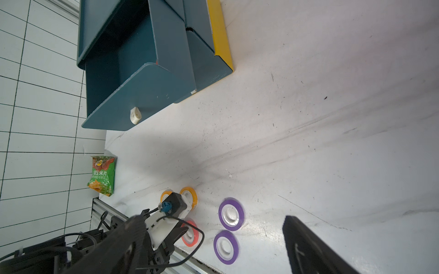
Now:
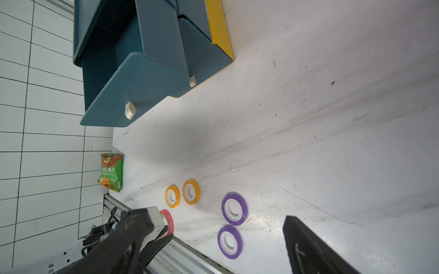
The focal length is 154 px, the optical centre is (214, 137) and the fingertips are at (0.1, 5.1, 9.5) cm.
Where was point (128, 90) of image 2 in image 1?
[136, 96]
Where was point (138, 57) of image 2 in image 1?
[152, 67]
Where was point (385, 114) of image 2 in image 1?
[372, 128]
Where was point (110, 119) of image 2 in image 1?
[114, 123]
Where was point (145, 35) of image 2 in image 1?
[159, 46]
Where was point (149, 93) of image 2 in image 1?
[155, 99]
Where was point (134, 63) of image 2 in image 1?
[148, 72]
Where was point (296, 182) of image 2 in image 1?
[291, 188]
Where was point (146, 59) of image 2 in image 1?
[160, 69]
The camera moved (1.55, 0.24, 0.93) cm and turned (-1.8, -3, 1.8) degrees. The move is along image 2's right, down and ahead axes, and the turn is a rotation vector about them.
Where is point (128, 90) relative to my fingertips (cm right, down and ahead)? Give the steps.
Match in image 1: (136, 96)
Lens distortion: small
Without the rotation = (136, 96) rotated by (1.8, 3, -1.8) degrees = (144, 94)
Disparity in x = 144 - 128 = 16 px
Pixels from centre = 144 - 214 = -70 px
Depth = (focal length * move right - pixels from centre * move ahead) / disparity = (154 * 1.55 - (-70) * 0.93) / 16 = (238.7 - (-65.1)) / 16 = 303.8 / 16 = 19.0 cm
Right of the camera ~ -10.6 cm
Down from the camera ~ -5.4 cm
From the fingertips = (right, down, depth) - fingertips = (-10.6, -5.4, 19.0) - (0.1, 5.1, 9.5) = (-10.7, -10.5, 9.5) cm
Between the fingers? no
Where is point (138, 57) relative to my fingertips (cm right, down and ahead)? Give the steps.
Match in image 1: (152, 67)
Lens distortion: small
Without the rotation = (152, 67) rotated by (1.8, 3, -1.8) degrees = (158, 64)
Disparity in x = 158 - 138 = 20 px
Pixels from centre = 158 - 214 = -56 px
Depth = (focal length * move right - pixels from centre * move ahead) / disparity = (154 * 1.55 - (-56) * 0.93) / 20 = (238.7 - (-52.08)) / 20 = 290.78 / 20 = 14.5 cm
Right of the camera ~ -7.2 cm
Down from the camera ~ -7.0 cm
From the fingertips = (right, down, depth) - fingertips = (-7.2, -7.0, 14.5) - (0.1, 5.1, 9.5) = (-7.3, -12.1, 5.0) cm
Between the fingers? no
